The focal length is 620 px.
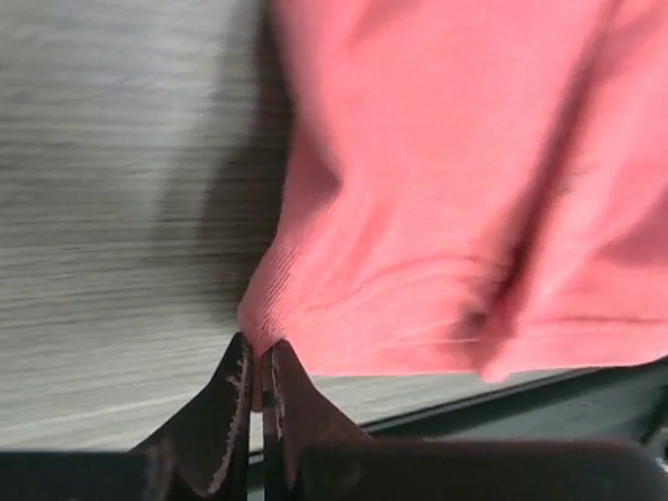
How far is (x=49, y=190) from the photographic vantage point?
0.120 m

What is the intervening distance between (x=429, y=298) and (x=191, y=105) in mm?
99

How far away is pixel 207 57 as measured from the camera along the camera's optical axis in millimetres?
127

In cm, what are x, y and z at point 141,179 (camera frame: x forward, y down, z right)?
(13.1, -1.5, -4.2)

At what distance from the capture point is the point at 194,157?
0.444 feet

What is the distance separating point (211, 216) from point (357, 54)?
0.050 meters

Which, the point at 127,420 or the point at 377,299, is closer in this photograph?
the point at 127,420

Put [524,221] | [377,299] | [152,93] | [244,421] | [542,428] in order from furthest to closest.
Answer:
[542,428] → [524,221] → [377,299] → [152,93] → [244,421]

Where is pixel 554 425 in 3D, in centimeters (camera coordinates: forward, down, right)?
(31.0, 8.6, 10.8)

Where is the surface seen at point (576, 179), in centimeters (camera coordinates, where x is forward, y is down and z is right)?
(19.8, -2.2, 7.5)

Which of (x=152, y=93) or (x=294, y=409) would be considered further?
(x=152, y=93)

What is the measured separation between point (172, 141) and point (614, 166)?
14.6 centimetres

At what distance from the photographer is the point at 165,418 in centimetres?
16.8

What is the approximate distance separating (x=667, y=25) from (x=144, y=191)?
6.23 inches

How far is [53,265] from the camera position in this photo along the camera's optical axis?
12.8 cm

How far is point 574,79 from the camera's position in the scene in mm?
187

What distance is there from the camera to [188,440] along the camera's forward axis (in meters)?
0.082

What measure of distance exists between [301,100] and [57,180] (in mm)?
55

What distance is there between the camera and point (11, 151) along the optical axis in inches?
4.41

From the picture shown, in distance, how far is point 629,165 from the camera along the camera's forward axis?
22.7cm

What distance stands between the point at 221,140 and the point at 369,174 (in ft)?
0.128

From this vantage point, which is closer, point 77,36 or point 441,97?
point 77,36

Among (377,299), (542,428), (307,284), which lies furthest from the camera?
(542,428)
